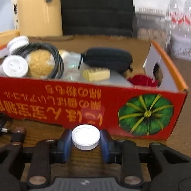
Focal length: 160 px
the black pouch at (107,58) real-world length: 6.8 centimetres
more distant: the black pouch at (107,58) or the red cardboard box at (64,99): the black pouch
